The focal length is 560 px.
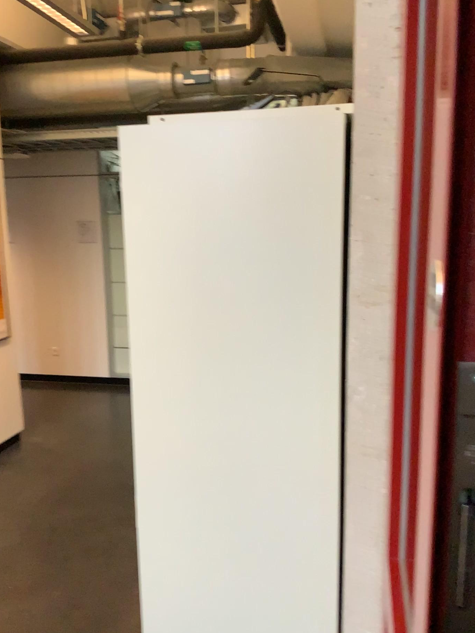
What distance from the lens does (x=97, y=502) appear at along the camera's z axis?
3387mm

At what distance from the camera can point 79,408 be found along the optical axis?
4.98 m

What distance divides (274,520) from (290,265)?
603mm

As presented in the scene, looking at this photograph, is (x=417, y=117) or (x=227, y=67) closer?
(x=417, y=117)

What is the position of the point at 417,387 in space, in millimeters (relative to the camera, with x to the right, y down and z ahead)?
(277, 109, 852)

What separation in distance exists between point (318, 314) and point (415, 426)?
35 cm

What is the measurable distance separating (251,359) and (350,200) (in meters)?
0.42

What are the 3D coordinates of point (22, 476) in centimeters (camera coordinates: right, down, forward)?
(-143, 106, 371)

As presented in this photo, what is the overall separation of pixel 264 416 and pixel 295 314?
249 mm

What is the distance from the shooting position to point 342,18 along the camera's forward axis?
12.6ft

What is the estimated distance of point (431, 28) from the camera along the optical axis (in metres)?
0.82

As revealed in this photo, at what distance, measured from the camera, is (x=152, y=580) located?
1.42 m

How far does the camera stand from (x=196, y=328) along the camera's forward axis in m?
1.28

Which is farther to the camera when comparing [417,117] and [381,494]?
[381,494]

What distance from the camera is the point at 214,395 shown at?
1300 millimetres

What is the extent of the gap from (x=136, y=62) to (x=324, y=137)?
10.9 ft

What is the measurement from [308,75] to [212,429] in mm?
3728

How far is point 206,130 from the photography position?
121cm

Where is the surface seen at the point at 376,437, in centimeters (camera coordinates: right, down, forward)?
(27, 24, 109)

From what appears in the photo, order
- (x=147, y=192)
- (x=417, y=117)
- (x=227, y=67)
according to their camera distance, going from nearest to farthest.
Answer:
(x=417, y=117), (x=147, y=192), (x=227, y=67)

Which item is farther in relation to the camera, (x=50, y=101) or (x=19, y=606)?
(x=50, y=101)

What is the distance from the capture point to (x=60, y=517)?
3212mm

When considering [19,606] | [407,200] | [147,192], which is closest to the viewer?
[407,200]
